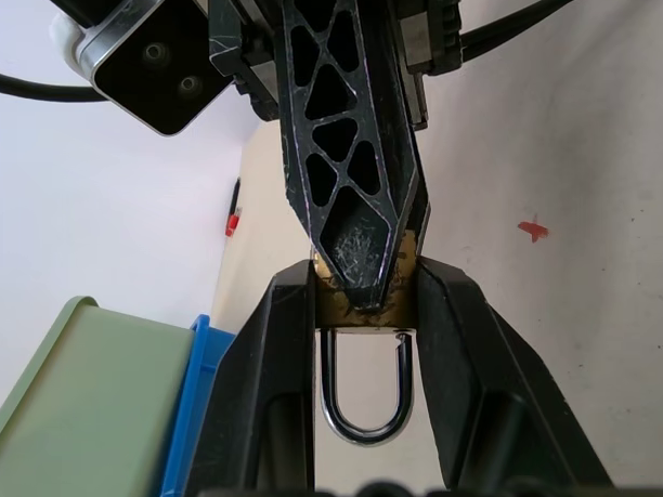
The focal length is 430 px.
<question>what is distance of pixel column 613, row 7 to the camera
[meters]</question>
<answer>~0.165 meters</answer>
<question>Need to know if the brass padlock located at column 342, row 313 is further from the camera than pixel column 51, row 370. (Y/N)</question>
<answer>N</answer>
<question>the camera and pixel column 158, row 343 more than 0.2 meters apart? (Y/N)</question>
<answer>Y</answer>
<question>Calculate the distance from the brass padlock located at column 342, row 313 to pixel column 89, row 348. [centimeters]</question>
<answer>~43.7 centimeters</answer>
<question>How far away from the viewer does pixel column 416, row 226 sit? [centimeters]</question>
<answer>~9.5 centimeters</answer>
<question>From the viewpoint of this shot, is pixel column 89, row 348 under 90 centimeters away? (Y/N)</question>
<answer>Y</answer>
